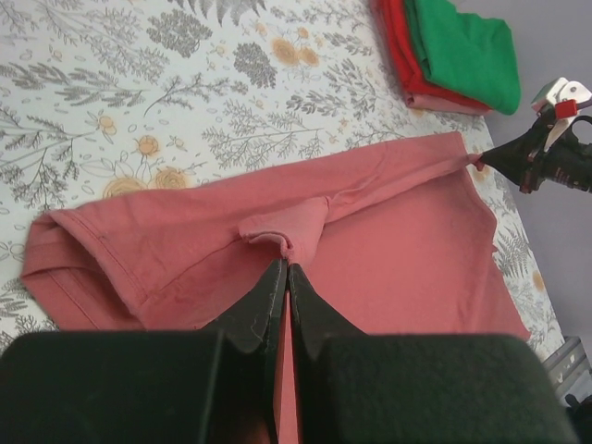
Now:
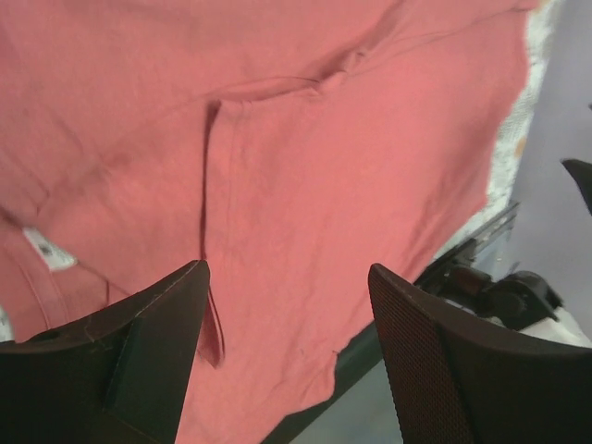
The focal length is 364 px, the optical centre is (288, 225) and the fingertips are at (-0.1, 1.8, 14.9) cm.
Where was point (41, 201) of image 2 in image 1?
[142, 299]
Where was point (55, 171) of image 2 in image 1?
[151, 282]
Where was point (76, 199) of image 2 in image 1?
[161, 301]
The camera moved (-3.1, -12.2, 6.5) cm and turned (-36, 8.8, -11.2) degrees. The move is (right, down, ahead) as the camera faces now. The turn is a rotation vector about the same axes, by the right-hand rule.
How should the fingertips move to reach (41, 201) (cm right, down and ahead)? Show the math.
Match in image 1: (142, 299)
Lens distortion: small
Without the rotation = (142, 299) rotated by (36, -8.8, 11.2) degrees = (62, 11)
Disparity in y = 11 − 201 = -190 px
Pixels from centre = 11 − 225 = -214 px
Depth = (focal length × move down − pixels from centre × move ahead) ÷ disparity = (364 × (-12.2) − (-214) × 6.5) ÷ (-190) = (-4440.8 − (-1391)) ÷ (-190) = -3049.8 ÷ (-190) = 16.1 cm
Right of the camera ≈ -11.1 cm
Down from the camera ≈ -1.1 cm
Offset = (right, down, depth) − fingertips = (-11.1, -1.1, 16.1) − (-0.1, 1.8, 14.9) = (-11.0, -2.9, 1.2) cm
Between the fingers? no
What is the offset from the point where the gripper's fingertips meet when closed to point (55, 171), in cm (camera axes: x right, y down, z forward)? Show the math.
Match in image 1: (151, 282)
Lens distortion: small
Without the rotation = (151, 282) rotated by (36, -8.8, 11.2) degrees = (71, -9)
Disparity in y = -9 − 171 = -180 px
Pixels from centre = -9 − 225 = -234 px
Depth = (focal length × move down − pixels from centre × move ahead) ÷ disparity = (364 × (-12.2) − (-234) × 6.5) ÷ (-180) = (-4440.8 − (-1521)) ÷ (-180) = -2919.8 ÷ (-180) = 16.2 cm
Right of the camera = (x − centre x) × depth ÷ focal length = (55 − 288) × 16.2 ÷ 364 = -10.4 cm
Down from the camera = (y − centre y) × depth ÷ focal length = (171 − 225) × 16.2 ÷ 364 = -2.4 cm
Offset = (right, down, depth) − fingertips = (-10.4, -2.4, 16.2) − (-0.1, 1.8, 14.9) = (-10.3, -4.2, 1.3) cm
Between the fingers? no
